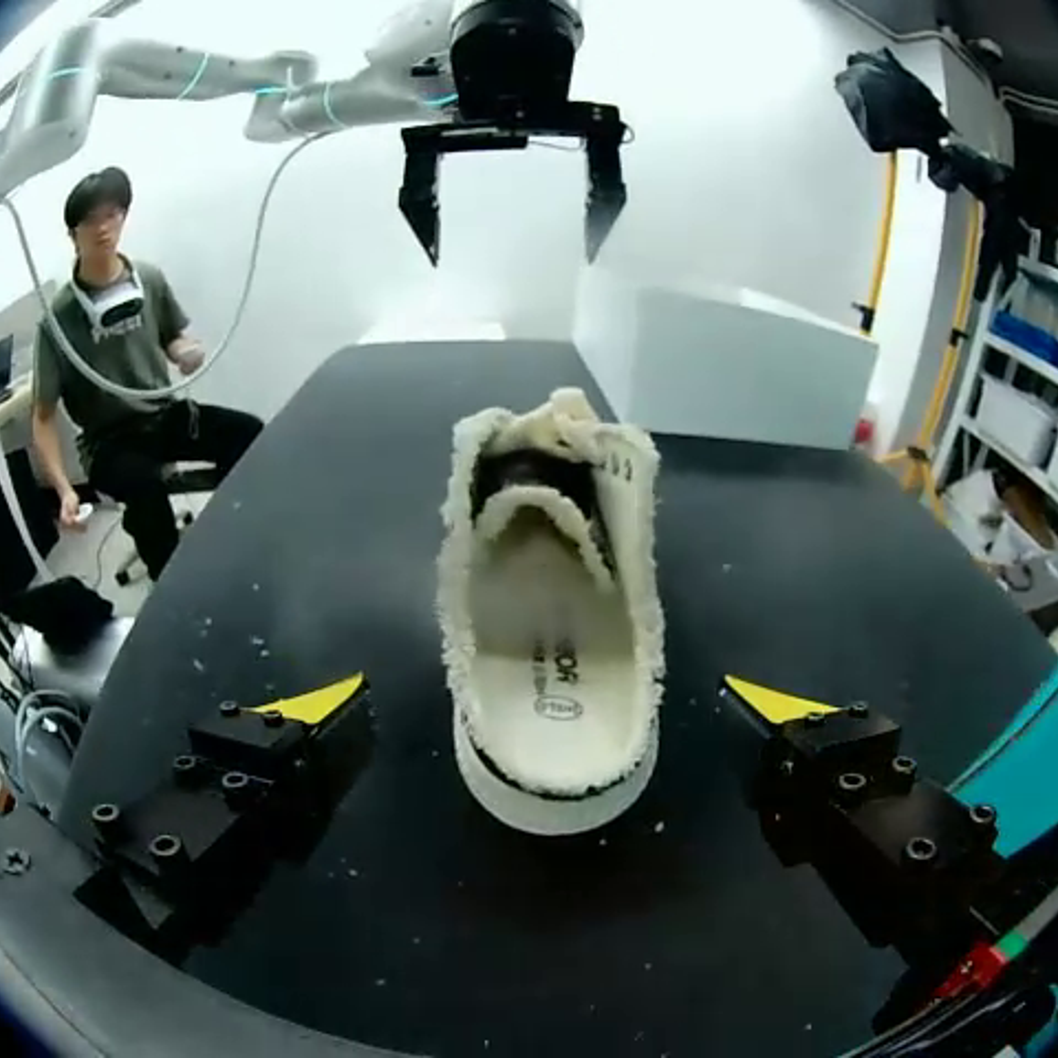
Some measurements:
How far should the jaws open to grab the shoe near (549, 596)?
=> 0.078 m
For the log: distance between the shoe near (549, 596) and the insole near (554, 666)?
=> 0.034 m
